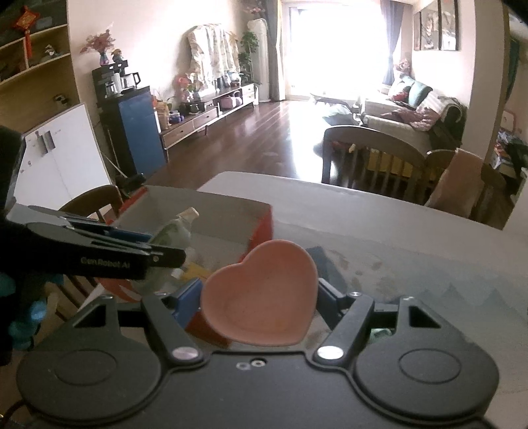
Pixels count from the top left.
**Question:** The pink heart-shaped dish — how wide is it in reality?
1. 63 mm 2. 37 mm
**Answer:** 1.

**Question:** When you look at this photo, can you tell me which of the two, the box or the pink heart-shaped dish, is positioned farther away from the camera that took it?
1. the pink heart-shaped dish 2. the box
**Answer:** 2.

